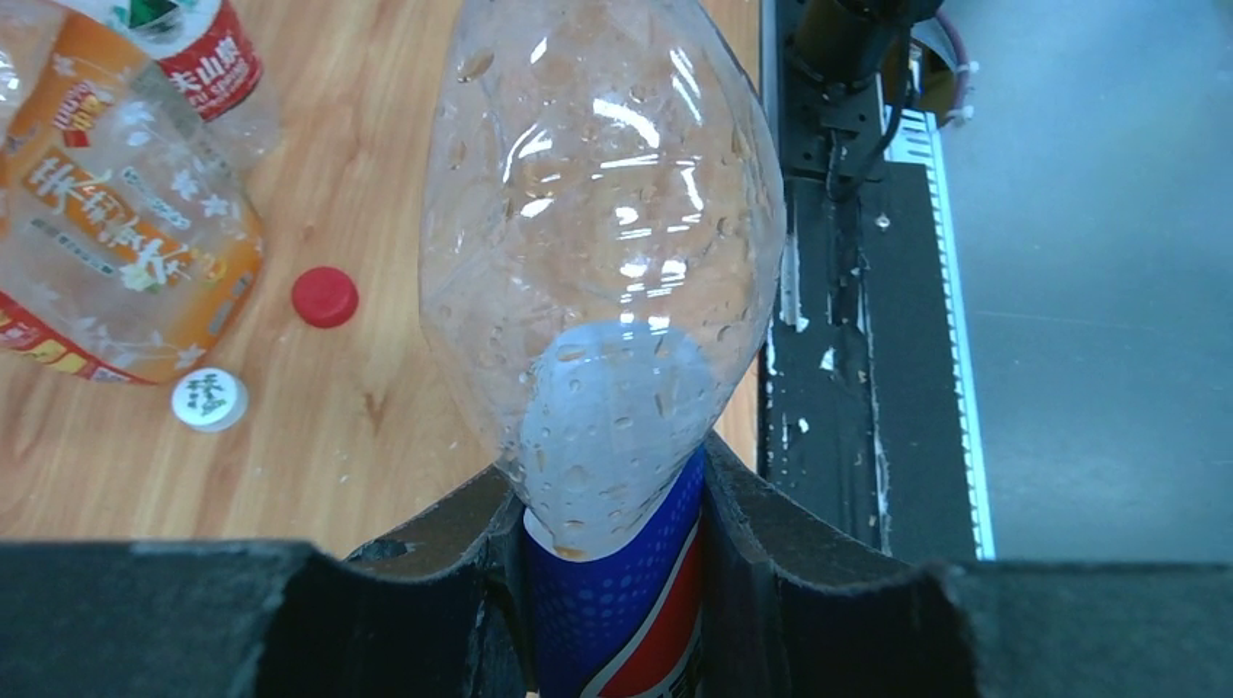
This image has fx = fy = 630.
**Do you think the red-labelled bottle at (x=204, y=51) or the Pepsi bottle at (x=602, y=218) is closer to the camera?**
The Pepsi bottle is nearer.

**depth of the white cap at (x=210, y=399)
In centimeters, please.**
That's 30.0 cm.

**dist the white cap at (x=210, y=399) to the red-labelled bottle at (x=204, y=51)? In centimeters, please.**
~16.0 cm

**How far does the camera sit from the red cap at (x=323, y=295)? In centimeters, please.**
Its depth is about 32.7 cm.

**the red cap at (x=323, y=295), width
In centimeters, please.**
Roughly 3.3 cm.

